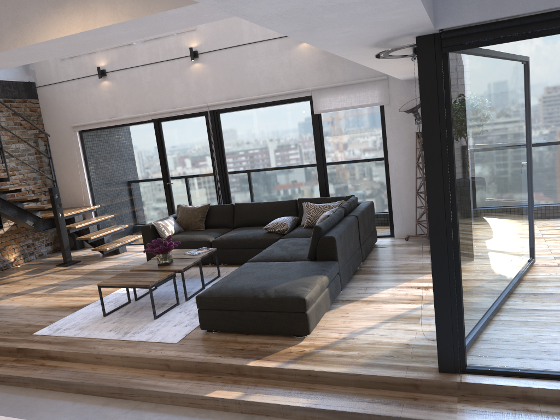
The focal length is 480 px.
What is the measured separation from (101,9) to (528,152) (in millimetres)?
2346

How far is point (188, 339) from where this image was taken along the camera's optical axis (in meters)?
4.09

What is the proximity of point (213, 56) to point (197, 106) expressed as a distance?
76 centimetres

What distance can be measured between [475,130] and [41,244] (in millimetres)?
7670

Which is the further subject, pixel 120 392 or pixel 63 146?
pixel 63 146

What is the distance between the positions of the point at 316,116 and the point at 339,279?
9.47ft

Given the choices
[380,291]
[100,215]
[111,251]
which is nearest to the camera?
[380,291]

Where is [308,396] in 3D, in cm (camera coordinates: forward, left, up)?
(318, -18, -117)

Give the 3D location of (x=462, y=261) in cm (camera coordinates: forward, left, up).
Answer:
(293, -110, -26)

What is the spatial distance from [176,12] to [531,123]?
1.94m

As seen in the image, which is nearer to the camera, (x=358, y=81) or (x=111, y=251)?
(x=358, y=81)

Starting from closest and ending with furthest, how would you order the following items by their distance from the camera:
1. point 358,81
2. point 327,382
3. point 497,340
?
point 497,340
point 327,382
point 358,81

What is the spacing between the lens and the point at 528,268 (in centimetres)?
280

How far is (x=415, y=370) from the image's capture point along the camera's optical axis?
3144mm

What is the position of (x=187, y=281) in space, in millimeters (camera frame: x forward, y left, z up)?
(5748, 1099, -764)

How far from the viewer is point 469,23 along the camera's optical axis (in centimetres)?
251

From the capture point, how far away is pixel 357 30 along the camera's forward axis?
91.5 inches

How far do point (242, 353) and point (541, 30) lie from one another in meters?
2.84

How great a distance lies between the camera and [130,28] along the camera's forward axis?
245 cm

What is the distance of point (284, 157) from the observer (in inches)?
278

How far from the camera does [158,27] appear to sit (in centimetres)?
250

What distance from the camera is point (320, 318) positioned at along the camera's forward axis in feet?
13.2
